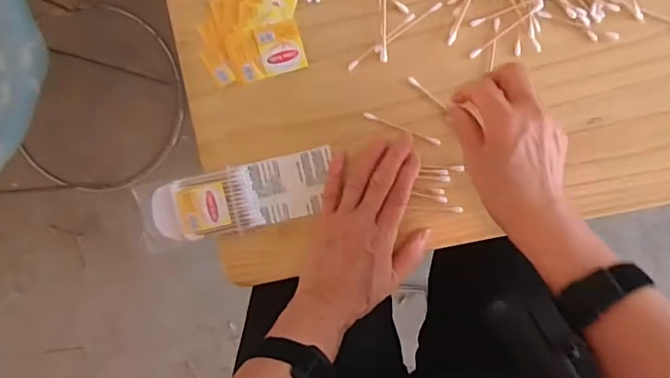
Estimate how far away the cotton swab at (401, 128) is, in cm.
47.3
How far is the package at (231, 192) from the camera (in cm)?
48.8
